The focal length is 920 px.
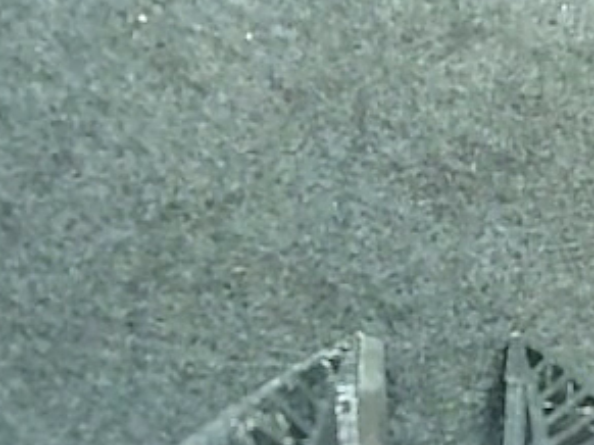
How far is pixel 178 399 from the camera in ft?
0.425

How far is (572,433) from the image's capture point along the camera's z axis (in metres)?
0.112

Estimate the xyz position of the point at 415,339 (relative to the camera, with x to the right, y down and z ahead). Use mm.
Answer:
(17, 16, 129)

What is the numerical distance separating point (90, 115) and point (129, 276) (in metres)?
0.022

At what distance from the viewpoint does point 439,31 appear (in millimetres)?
127

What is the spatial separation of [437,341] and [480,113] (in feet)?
0.107

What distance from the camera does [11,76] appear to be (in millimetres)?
130

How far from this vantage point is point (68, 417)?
0.131 metres

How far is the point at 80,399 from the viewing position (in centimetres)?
13.1

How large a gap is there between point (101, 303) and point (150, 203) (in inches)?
0.60

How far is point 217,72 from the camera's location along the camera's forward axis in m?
0.128

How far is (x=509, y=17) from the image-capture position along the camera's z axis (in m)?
0.127

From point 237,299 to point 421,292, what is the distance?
0.025 meters

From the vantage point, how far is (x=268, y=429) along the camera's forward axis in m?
0.117

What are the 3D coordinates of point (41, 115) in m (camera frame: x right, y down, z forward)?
(-0.034, -0.015, 0.131)

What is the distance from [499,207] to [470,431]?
32 millimetres

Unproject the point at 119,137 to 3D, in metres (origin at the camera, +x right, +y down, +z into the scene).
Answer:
(-0.024, -0.011, 0.129)

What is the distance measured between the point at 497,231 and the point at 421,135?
0.017 metres
